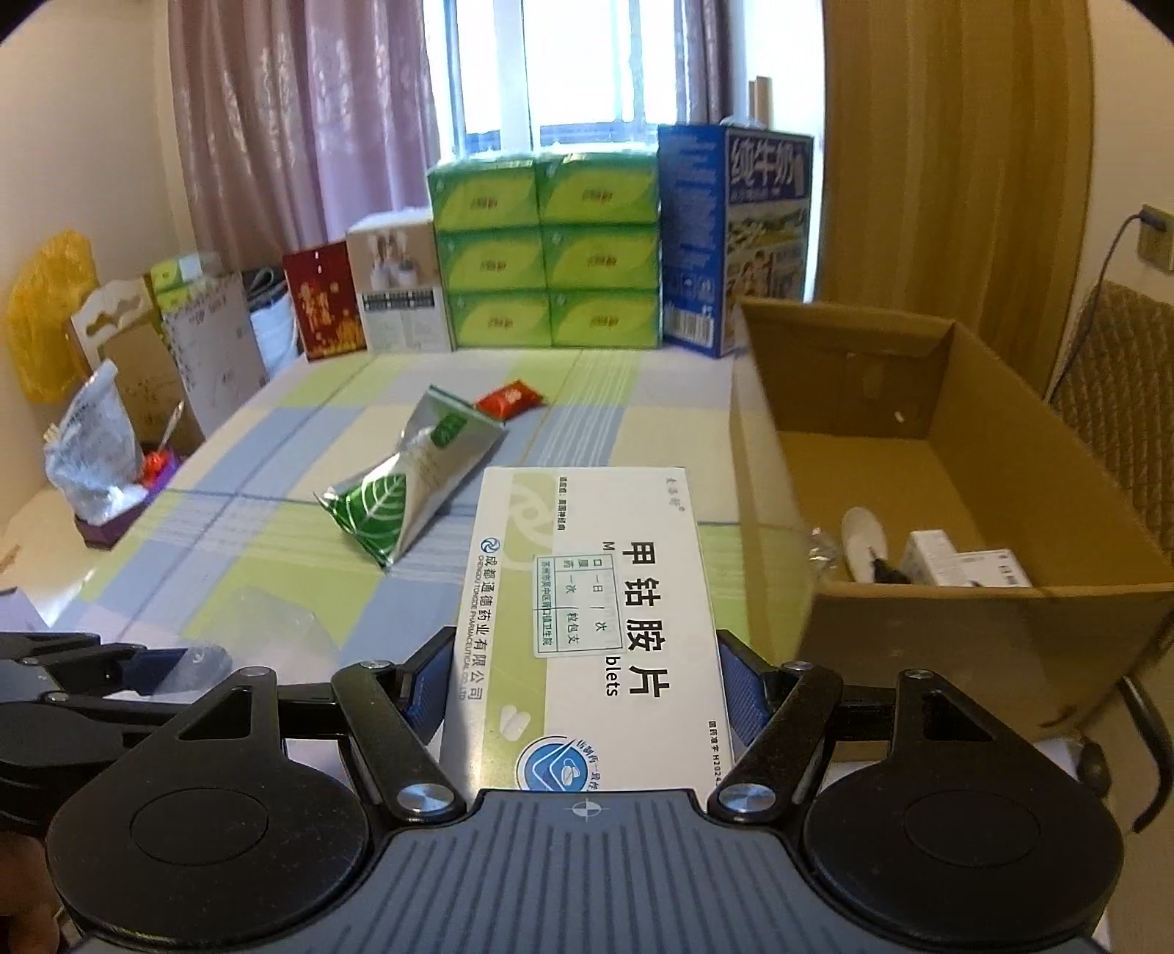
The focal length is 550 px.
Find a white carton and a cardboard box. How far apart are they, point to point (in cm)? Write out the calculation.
White carton: pixel (585, 657), depth ≈ 12.7 cm
Cardboard box: pixel (389, 246), depth ≈ 61.0 cm
Offset in the image plane ≈ 44.2 cm
Depth offset = 61.0 - 12.7 = 48.3 cm
Straight-line distance = √(offset in the image plane² + depth offset²) = √(44.2² + 48.3²) = 65.5 cm
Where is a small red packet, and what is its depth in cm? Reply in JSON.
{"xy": [511, 398], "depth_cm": 54.4}
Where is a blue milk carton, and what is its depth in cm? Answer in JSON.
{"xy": [735, 190], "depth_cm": 51.8}
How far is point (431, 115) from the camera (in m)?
1.227
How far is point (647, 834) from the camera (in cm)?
5.2
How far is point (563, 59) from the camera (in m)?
1.286
